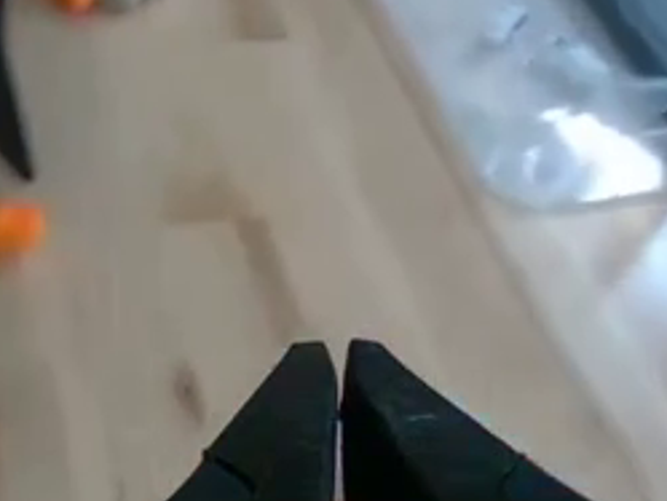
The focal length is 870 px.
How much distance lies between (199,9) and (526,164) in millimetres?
162

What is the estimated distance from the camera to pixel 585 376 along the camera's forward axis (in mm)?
333

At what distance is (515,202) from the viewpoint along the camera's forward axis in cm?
37.7

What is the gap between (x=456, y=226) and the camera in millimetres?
360

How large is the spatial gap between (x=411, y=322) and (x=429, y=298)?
1.4cm

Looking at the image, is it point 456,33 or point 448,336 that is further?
point 456,33

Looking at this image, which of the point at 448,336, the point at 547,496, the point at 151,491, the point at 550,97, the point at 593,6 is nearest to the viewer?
the point at 547,496

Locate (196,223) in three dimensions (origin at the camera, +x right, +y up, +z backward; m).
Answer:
(-0.051, 0.010, -0.319)

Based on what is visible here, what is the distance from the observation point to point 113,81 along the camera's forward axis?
1.145ft

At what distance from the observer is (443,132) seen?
1.284ft

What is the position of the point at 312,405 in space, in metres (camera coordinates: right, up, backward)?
(-0.002, -0.015, -0.087)

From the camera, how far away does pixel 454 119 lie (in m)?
0.40

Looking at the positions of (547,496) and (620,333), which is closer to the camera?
(547,496)

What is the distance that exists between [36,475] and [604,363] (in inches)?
8.30

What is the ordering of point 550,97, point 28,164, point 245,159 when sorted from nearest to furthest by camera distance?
point 28,164 → point 245,159 → point 550,97

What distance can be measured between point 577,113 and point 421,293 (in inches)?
5.18

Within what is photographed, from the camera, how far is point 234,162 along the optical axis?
0.34 meters

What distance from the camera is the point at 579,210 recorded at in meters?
0.39

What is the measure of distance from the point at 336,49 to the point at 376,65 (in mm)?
20

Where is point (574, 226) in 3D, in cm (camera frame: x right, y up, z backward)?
(10.2, 1.1, -38.1)

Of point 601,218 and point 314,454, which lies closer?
point 314,454

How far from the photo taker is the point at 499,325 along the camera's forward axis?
0.34 metres

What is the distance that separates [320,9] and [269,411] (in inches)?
14.12
